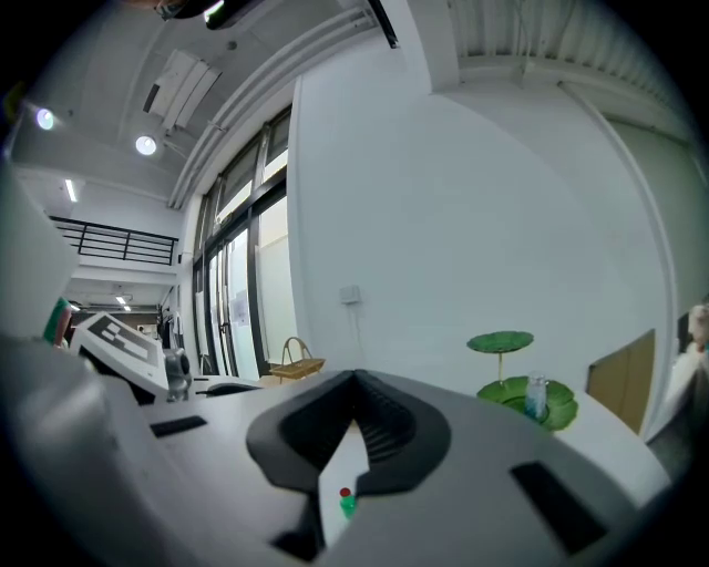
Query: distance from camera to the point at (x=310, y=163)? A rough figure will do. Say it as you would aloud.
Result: one thousand five millimetres
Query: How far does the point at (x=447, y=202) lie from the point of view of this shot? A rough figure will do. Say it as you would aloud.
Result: six hundred thirty-six millimetres
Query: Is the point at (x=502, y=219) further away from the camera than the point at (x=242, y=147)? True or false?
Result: false
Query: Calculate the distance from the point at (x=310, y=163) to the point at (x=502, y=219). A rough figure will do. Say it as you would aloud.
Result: one thousand one hundred ninety-three millimetres
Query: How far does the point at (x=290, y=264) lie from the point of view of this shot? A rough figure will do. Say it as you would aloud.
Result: nine hundred seventy-nine millimetres
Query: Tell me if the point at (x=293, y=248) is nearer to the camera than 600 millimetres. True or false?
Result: false
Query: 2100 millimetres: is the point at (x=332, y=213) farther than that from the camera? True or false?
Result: false
